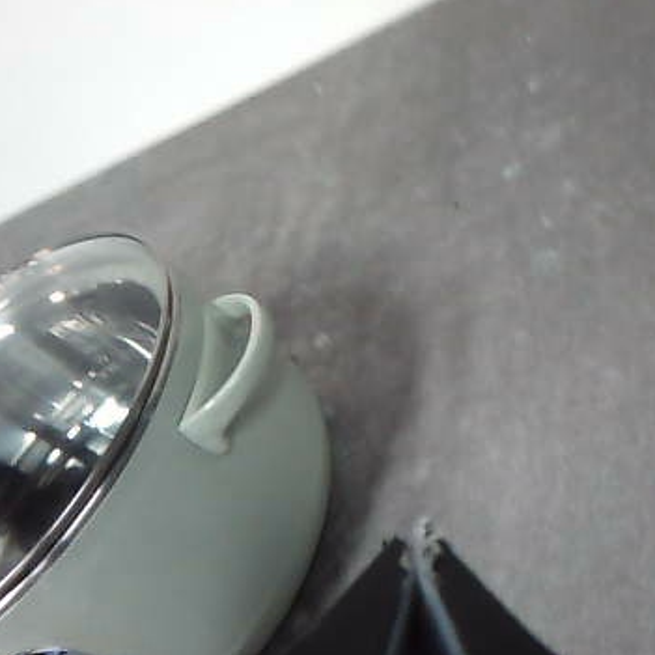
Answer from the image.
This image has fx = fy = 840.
(1) Relative to the gripper, how far over to the left or right is the pot at (170, 545) (m)?
Solution: left by 0.103 meters
(2) what's the forward distance to the pot at (170, 545) from the fingertips along the tool axis
Give it in m.
Solution: 0.183 meters
